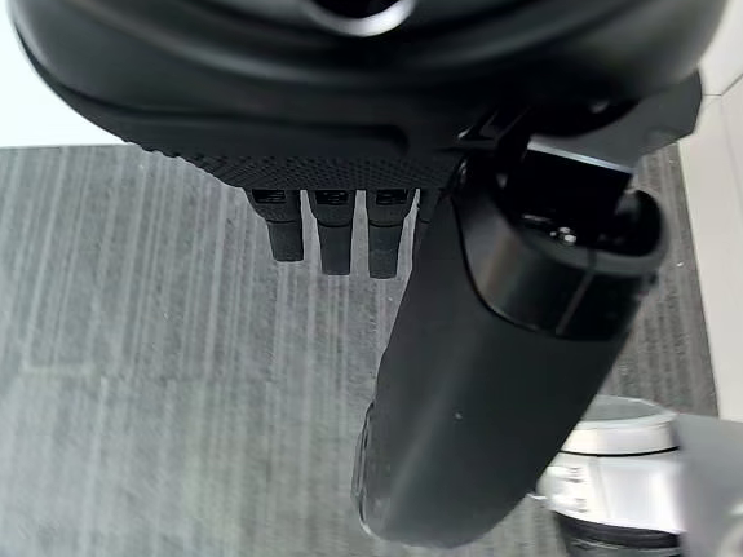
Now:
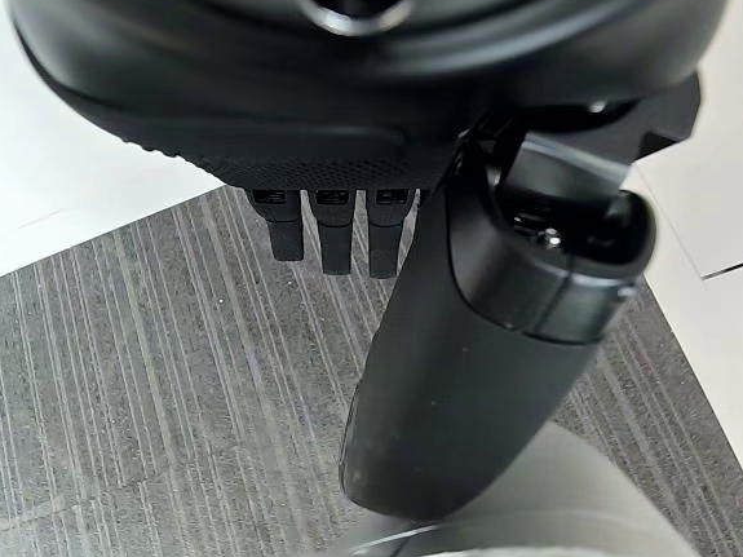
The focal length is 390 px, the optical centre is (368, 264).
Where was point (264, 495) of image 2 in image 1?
[278, 437]
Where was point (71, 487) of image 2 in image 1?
[106, 360]
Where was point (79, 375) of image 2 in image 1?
[149, 262]
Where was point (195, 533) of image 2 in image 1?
[205, 446]
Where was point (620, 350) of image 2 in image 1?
hidden
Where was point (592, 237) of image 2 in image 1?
on the gripper
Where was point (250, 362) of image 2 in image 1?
[308, 311]
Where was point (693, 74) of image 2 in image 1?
on the gripper
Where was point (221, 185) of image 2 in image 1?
hidden
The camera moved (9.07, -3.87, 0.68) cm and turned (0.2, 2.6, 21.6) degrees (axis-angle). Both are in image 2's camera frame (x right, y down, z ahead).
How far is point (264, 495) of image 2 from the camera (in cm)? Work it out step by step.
Same point in image 1: (278, 437)
Lens distortion: small
Corrected for the turn = (278, 437) rotated by (-0.2, -2.6, -21.6) degrees = (331, 464)
Disparity in x = 331 − 264 = 67 px
Pixels from centre = 331 − 368 = -37 px
Depth = (focal length × move right − pixels from centre × move ahead) / disparity = (390 × 9.07 − (-37) × 0.68) / 67 = (3537.3 − (-25.16)) / 67 = 3562.46 / 67 = 53.2 cm
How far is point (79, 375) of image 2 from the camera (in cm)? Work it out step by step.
Same point in image 1: (149, 262)
Lens distortion: small
Corrected for the turn = (149, 262) rotated by (-0.2, -2.6, -21.6) degrees = (141, 350)
Disparity in x = 141 − 79 = 62 px
Pixels from centre = 141 − 368 = -227 px
Depth = (focal length × move right − pixels from centre × move ahead) / disparity = (390 × 9.07 − (-227) × 0.68) / 62 = (3537.3 − (-154.36)) / 62 = 3691.66 / 62 = 59.5 cm
